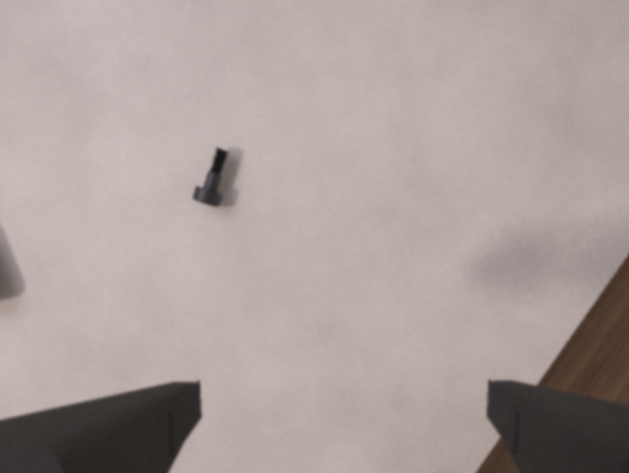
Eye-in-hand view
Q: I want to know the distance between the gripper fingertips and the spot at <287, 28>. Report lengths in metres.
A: That's about 0.208m.
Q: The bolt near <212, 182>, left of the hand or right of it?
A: I'd say left.
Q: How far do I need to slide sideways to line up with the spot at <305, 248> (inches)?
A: Roughly 0.9in to the left.
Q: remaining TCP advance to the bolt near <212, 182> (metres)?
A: About 0.127m.
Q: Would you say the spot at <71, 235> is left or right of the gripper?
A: Left!
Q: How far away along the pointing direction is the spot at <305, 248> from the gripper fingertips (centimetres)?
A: Something like 13.9cm.
